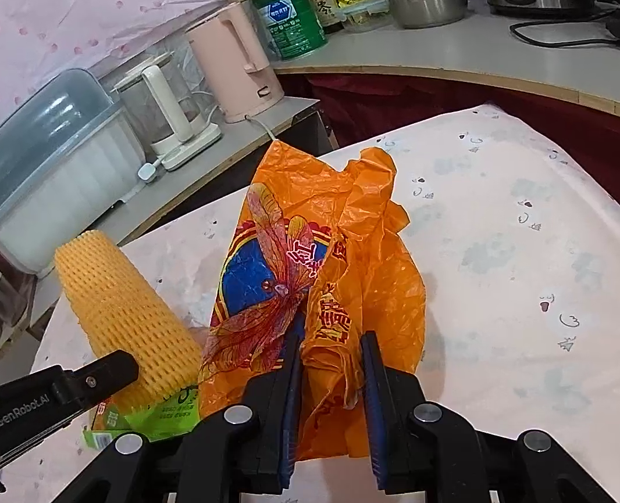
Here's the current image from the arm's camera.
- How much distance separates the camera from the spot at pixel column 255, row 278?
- 0.144 m, roughly.
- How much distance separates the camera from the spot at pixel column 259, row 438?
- 0.073 m, roughly.
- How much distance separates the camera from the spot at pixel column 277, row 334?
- 0.132 m, roughly.
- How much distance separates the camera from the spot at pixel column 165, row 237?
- 0.430 m, roughly.
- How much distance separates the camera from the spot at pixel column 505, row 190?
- 0.252 m, roughly.
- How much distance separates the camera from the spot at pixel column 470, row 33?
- 0.495 m, roughly.
